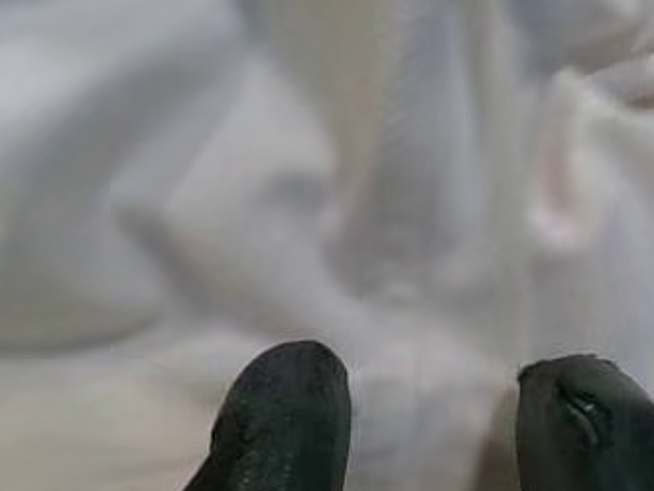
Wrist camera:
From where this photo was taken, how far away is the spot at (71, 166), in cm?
About 11.1 centimetres
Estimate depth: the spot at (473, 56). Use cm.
About 11.6 centimetres
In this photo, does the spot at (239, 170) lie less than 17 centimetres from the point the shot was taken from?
Yes
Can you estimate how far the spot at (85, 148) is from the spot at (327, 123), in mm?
About 34 millimetres
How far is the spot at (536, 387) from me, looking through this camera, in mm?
About 87 millimetres
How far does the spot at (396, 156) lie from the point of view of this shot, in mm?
About 111 millimetres
